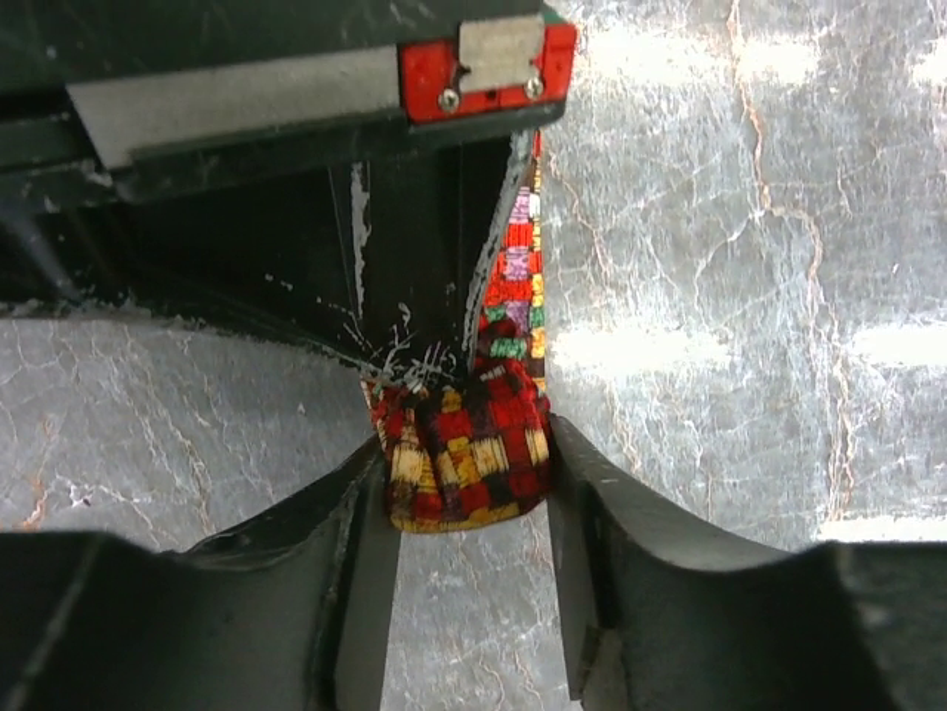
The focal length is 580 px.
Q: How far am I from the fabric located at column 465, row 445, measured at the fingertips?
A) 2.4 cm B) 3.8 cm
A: A)
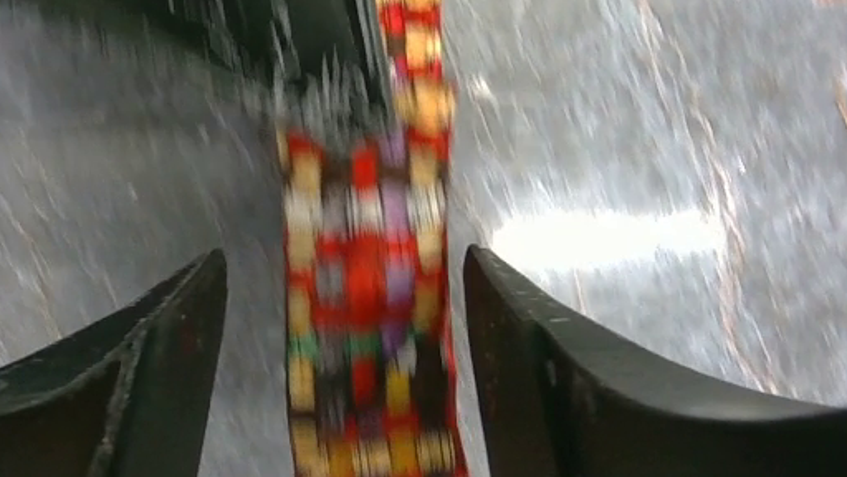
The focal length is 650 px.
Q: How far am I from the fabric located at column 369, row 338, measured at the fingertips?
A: 2.1 cm.
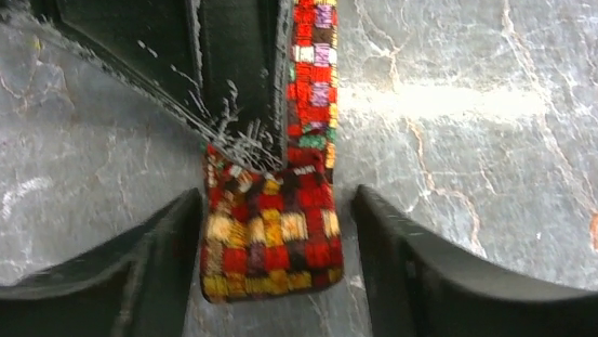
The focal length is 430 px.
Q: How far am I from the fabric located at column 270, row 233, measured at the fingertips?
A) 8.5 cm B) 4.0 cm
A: B)
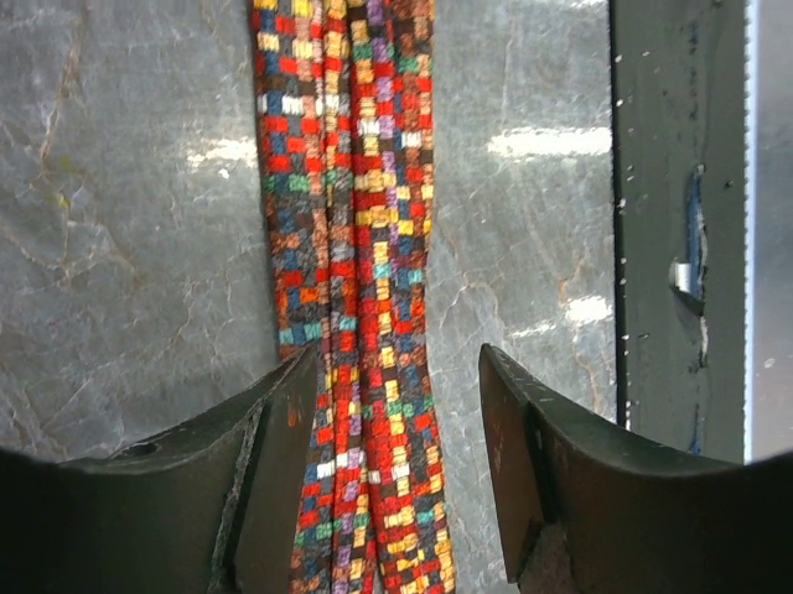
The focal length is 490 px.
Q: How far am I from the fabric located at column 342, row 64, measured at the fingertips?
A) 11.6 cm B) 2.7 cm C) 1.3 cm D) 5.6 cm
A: A)
